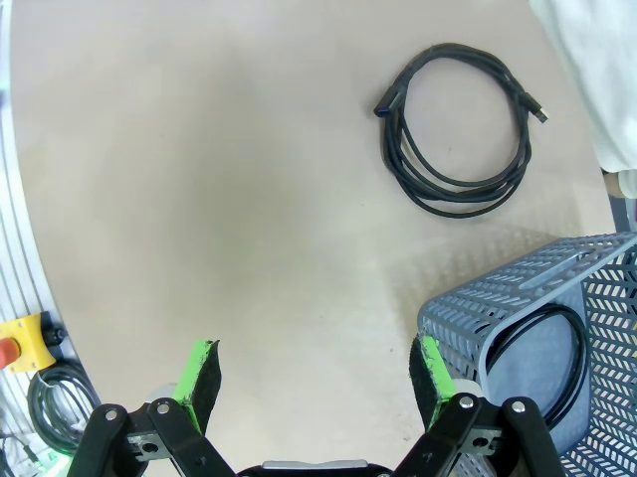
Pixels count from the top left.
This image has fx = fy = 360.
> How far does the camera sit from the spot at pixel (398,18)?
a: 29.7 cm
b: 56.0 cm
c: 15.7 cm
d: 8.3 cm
a
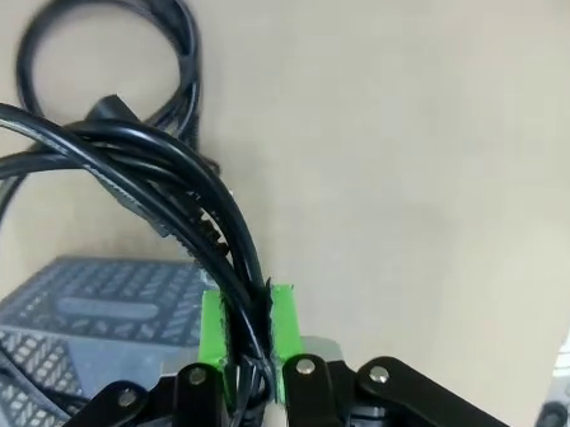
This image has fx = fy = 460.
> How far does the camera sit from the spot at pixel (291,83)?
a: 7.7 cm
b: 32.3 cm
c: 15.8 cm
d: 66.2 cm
b
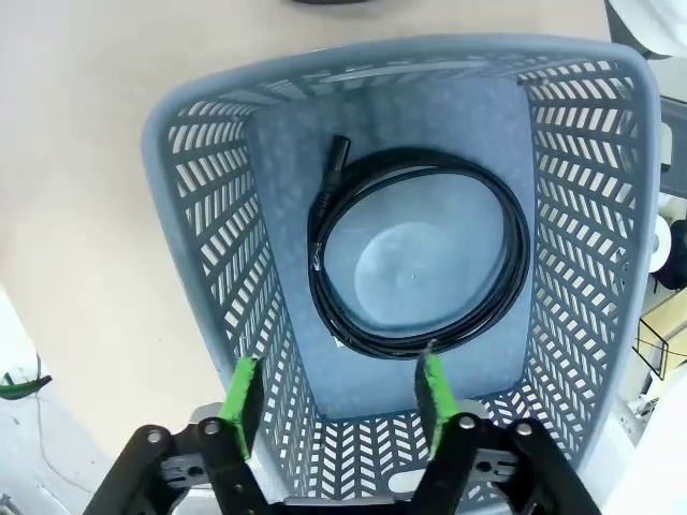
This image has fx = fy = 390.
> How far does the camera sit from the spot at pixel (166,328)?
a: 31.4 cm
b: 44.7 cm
a
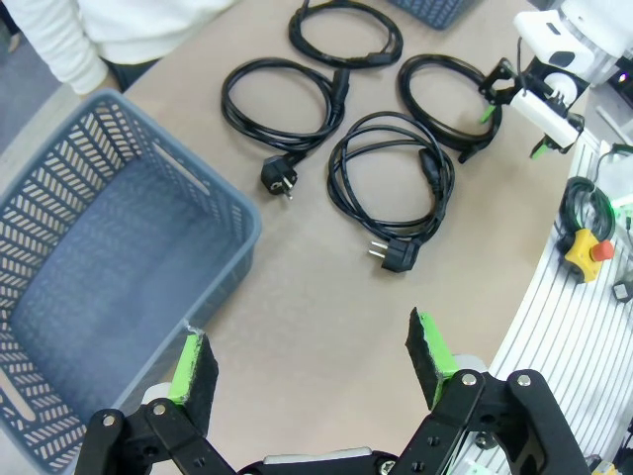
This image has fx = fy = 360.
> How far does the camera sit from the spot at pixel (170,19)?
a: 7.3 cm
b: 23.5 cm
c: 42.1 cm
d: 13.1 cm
c
